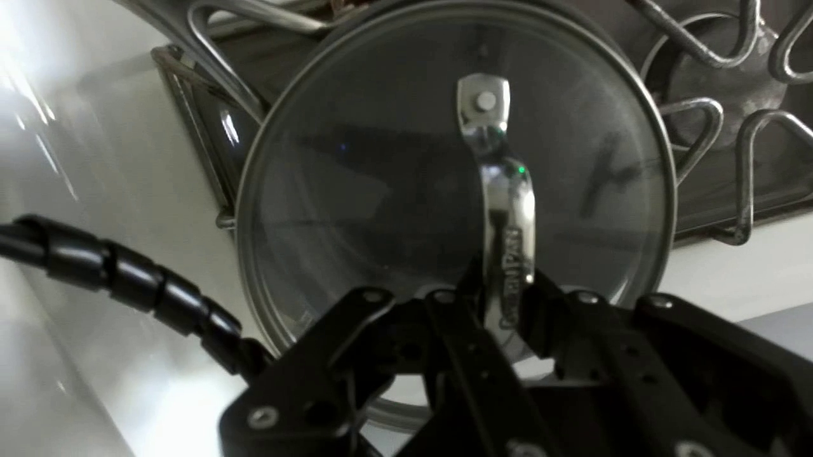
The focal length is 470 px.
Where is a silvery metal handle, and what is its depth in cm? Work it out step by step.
Position in the image: (484, 92)
Edge pixels: (485, 75), (517, 321)
Size in pixels = √((517 - 485)² + (321 - 75)²) = 248 px
True size ≈ 8.4 cm
Depth = focal length · true size / size in pixels = 470 · 8.4 / 248 = 15.9 cm
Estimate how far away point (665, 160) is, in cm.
18.8
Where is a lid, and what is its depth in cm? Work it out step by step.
Position in the image: (359, 207)
Edge pixels: (240, 192), (664, 134)
Size in pixels = √((664 - 240)² + (192 - 134)²) = 428 px
True size ≈ 16.7 cm
Depth = focal length · true size / size in pixels = 470 · 16.7 / 428 = 18.3 cm
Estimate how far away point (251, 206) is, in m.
0.183
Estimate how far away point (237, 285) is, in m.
0.335
